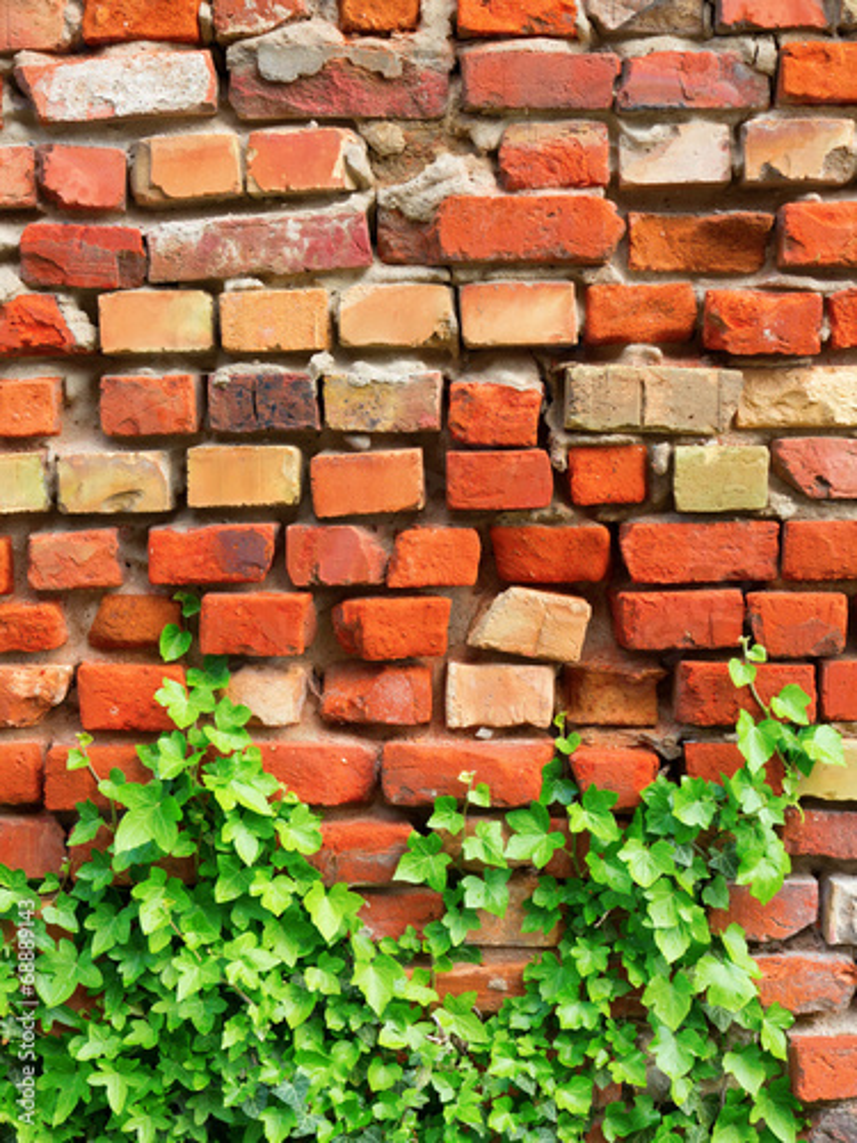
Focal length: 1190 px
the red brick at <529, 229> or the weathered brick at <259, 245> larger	the weathered brick
